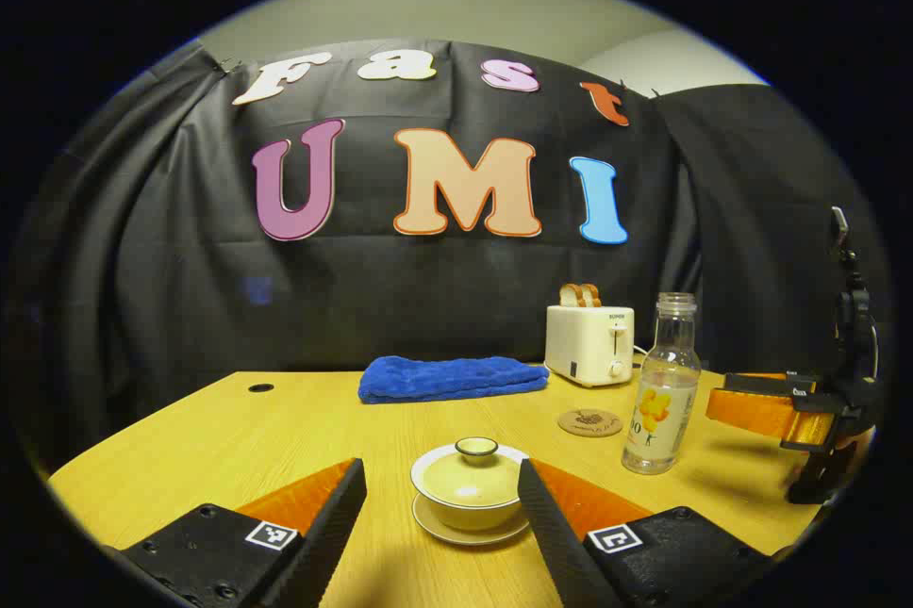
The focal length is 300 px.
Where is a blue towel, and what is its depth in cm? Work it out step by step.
Pixel: (451, 377)
Edges: (360, 380), (547, 380)
Span in pixels = 547 − 360 = 187 px
Physical span ≈ 36.5 cm
Distance = focal length × physical span ÷ span in pixels = 300 × 36.5 ÷ 187 = 58.6 cm
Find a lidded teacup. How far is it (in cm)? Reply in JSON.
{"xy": [469, 485], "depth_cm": 16.5}
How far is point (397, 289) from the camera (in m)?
0.67
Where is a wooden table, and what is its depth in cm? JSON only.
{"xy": [239, 443], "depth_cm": 30.0}
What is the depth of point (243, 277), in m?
0.60
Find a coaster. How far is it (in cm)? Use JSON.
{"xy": [589, 422], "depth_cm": 36.3}
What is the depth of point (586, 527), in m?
0.07
